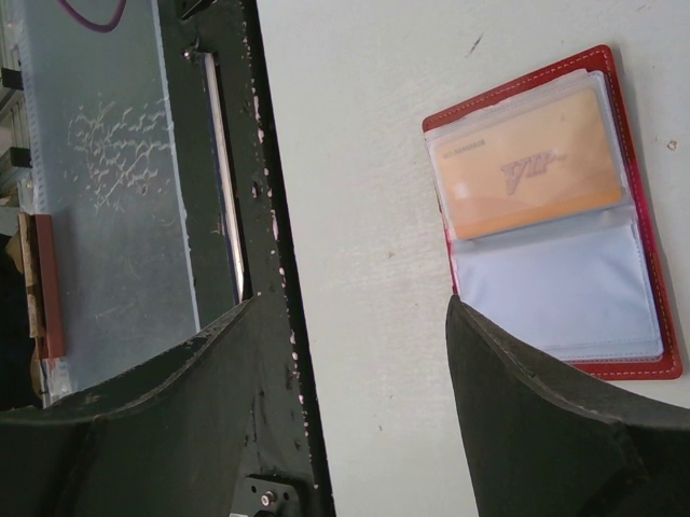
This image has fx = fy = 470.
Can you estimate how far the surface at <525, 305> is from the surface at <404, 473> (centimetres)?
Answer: 14.4 cm
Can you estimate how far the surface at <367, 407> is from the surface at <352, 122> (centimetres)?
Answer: 19.8 cm
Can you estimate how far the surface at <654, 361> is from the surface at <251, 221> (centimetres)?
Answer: 29.5 cm
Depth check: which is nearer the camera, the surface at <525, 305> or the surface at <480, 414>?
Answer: the surface at <480, 414>
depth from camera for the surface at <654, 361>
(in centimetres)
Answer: 20.7 cm
